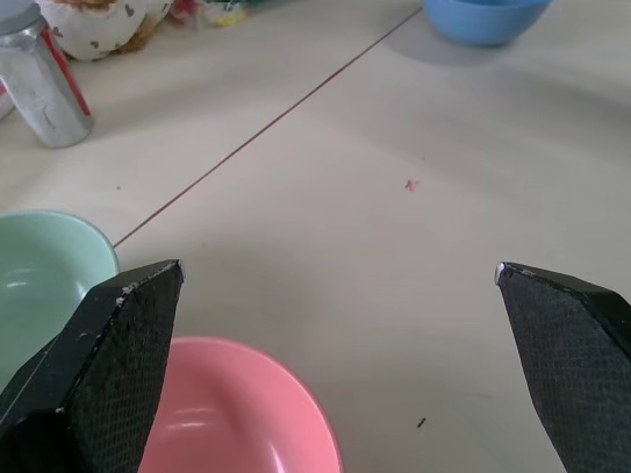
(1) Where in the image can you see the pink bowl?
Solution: (231, 443)
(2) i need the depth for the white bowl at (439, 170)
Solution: not in the image
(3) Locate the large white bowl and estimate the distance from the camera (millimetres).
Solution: not in view
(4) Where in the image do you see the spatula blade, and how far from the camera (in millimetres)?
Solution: not in the image
